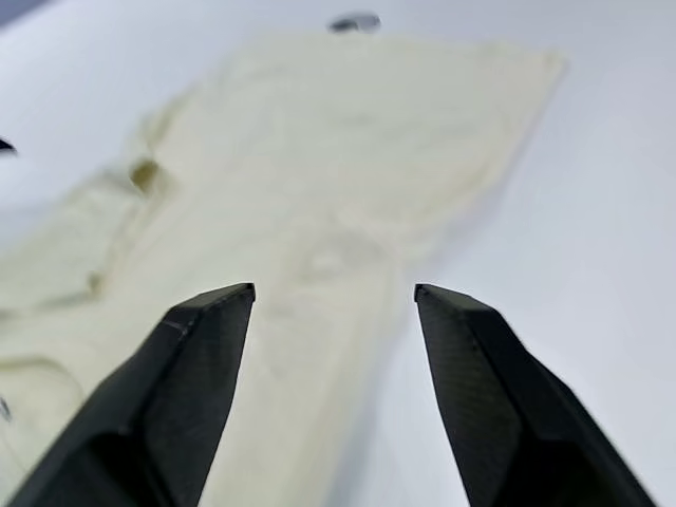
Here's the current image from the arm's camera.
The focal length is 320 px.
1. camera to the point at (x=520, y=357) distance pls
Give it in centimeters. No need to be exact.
6 centimeters.
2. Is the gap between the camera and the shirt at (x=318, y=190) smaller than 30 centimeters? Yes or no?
Yes.
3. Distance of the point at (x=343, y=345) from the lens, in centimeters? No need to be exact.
16 centimeters.
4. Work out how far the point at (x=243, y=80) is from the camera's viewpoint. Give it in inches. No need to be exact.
12 inches.
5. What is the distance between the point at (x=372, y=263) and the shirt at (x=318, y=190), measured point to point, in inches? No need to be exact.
3 inches.
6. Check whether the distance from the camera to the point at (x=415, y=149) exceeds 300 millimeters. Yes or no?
No.
